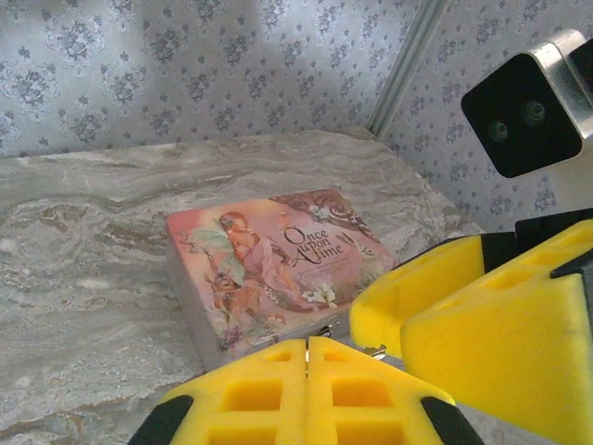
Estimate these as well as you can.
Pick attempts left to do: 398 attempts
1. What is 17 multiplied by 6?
17 multiplied by 6 is 102.
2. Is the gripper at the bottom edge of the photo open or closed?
The gripper at the bottom edge is closed, with its yellow fingers meeting.
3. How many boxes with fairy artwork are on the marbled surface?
There is one box with fairy artwork on the surface.
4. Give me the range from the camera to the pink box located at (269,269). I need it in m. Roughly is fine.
0.39 metres.
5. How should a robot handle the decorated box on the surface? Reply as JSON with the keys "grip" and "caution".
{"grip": "hold it by opposite sides with gentle, even pressure", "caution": "keep it level and avoid scratching the printed lid"}
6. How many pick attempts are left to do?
There are 398 attempts left to do.
